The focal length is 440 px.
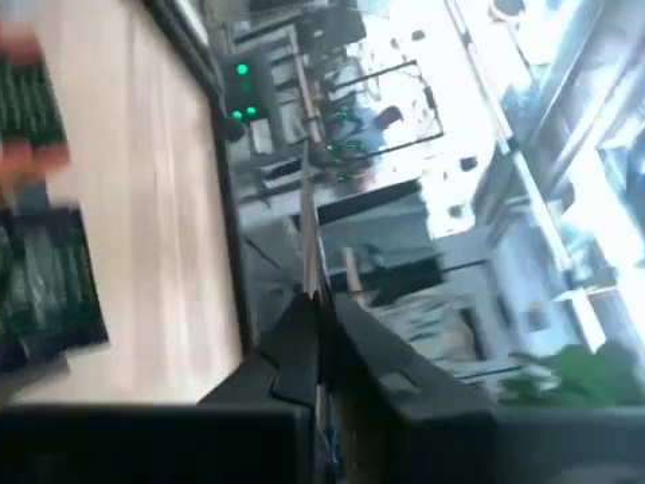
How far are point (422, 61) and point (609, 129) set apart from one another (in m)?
1.559

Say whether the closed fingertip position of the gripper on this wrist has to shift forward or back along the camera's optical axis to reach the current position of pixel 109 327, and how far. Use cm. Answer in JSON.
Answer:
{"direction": "forward", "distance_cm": 21.2}

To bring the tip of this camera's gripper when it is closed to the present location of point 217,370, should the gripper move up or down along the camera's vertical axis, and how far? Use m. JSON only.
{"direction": "down", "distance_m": 0.130}

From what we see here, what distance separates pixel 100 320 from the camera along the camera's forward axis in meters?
0.173

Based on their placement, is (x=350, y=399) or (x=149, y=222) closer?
(x=350, y=399)

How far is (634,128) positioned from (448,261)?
1.567 m

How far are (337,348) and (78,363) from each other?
0.265 m

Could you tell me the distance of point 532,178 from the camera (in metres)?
3.847

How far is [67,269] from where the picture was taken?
16.9 centimetres

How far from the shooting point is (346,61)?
3.961m

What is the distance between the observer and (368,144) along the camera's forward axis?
12.235 ft

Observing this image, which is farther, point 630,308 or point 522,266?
point 522,266

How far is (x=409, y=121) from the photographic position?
3.773 m

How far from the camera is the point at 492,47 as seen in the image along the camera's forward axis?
3.860 metres

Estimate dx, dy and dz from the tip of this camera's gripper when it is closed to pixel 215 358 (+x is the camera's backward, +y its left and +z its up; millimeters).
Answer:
(-388, 126, -117)

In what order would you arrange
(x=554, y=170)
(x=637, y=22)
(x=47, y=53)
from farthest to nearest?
1. (x=554, y=170)
2. (x=637, y=22)
3. (x=47, y=53)

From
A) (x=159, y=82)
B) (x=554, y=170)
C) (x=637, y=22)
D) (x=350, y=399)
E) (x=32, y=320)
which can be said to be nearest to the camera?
(x=350, y=399)

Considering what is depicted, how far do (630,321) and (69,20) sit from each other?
388.7 cm

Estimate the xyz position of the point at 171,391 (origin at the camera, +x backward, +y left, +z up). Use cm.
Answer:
(-38.8, 14.0, -13.8)

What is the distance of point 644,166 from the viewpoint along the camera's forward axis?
9.502ft

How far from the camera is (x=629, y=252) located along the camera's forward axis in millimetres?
3209

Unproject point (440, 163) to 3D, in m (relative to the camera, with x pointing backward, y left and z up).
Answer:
(-3.804, -0.988, 0.668)

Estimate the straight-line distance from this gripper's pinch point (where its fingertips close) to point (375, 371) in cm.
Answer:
4.4

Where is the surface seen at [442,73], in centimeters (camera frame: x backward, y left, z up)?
(-390.3, -104.0, 147.4)

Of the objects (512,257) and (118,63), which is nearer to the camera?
(118,63)

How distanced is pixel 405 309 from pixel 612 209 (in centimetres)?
165.6

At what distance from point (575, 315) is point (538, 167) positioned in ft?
4.052
